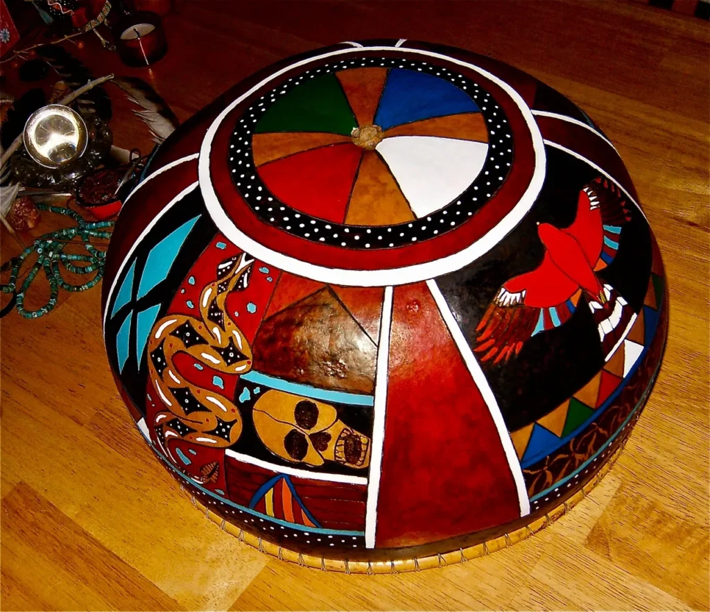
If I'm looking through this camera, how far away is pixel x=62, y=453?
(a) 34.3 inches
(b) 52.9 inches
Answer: (a) 34.3 inches
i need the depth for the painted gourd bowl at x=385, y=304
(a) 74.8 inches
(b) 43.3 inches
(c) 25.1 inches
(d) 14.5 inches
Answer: (c) 25.1 inches
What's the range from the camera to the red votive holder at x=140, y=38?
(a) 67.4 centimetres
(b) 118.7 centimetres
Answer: (b) 118.7 centimetres
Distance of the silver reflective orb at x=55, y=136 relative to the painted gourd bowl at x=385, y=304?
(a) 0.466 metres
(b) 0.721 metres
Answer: (a) 0.466 metres
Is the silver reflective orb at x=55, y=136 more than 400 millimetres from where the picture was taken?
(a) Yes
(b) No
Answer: (a) Yes
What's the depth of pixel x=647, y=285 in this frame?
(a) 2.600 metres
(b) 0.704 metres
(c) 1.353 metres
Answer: (b) 0.704 metres
